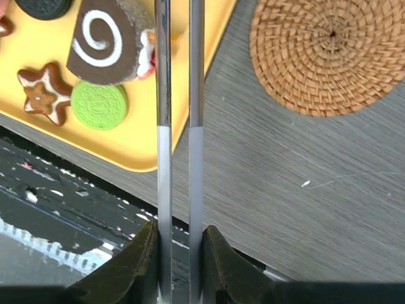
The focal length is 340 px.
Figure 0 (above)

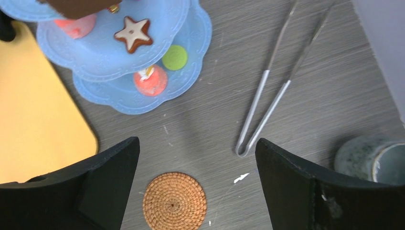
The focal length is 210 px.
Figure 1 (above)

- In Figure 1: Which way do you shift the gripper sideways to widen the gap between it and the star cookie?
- Right.
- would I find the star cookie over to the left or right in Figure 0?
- Left.
